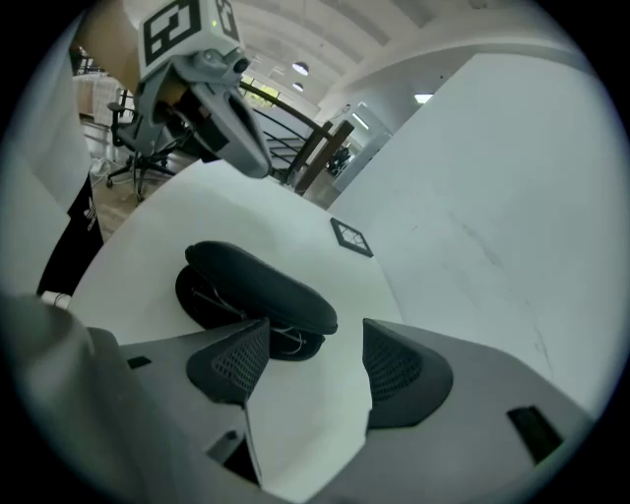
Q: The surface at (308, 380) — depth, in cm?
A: Approximately 14.5 centimeters.
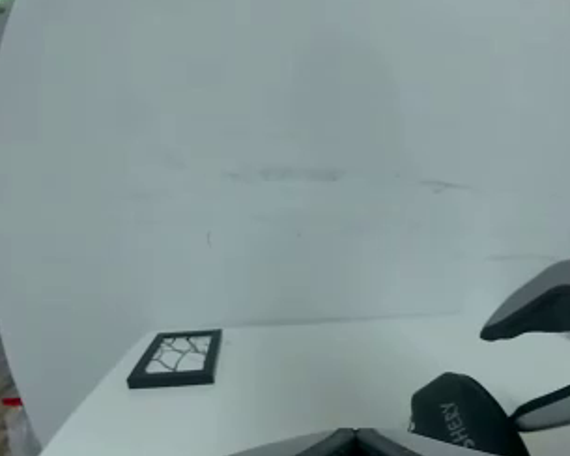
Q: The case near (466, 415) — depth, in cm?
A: Approximately 12.8 centimeters.
